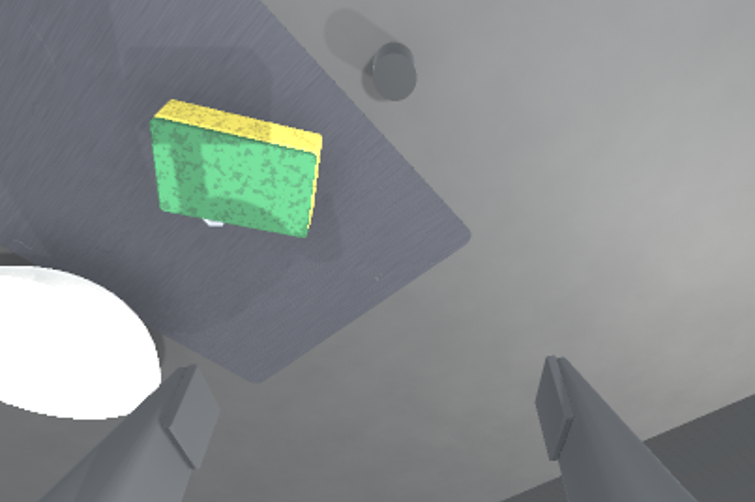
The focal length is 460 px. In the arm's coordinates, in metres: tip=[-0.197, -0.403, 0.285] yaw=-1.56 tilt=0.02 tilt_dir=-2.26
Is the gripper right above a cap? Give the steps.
Cap: at (394, 72)
Going straight down, the gripper lands at: (386, 78)
Gap right in the image ≈ 0.005 m
Gap up in the image ≈ 0.003 m
Image right, in the arm's axes = (cos(yaw), sin(yaw)) = (cos(-1.56), sin(-1.56)) = (0.011, -1.000)
Image up, in the arm's axes = (-sin(yaw), cos(yaw)) = (1.000, 0.011)
Move = gap right * image right + gap up * image up = 0.005 * (0.011, -1.000) + 0.003 * (1.000, 0.011) = (0.003, -0.005) m
New position = tip + move = (-0.197, -0.403) + (0.003, -0.005) = (-0.194, -0.408) m
Length of the move = sqrt(0.003^2 + (-0.005)^2) = 0.006 m
Lined up (within 0.02 m)? 0.006 < 0.02, so yes
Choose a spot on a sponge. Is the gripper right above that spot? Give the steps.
Sponge: at (235, 169)
Going straight down, the gripper lands at: (386, 78)
Gap right in the image ≈ -0.095 m
Gap up in the image ≈ -0.045 m
Image right, in the arm's axes = (cos(yaw), sin(yaw)) = (cos(-1.56), sin(-1.56)) = (0.011, -1.000)
Image up, in the arm's axes = (-sin(yaw), cos(yaw)) = (1.000, 0.011)
Move = gap right * image right + gap up * image up = -0.095 * (0.011, -1.000) + (-0.045) * (1.000, 0.011) = (-0.046, 0.095) m
New position = tip + move = (-0.197, -0.403) + (-0.046, 0.095) = (-0.243, -0.308) m
Length of the move = sqrt((-0.046)^2 + 0.095^2) = 0.106 m
Lined up (within 0.02 m)? 0.106 >= 0.02, so no
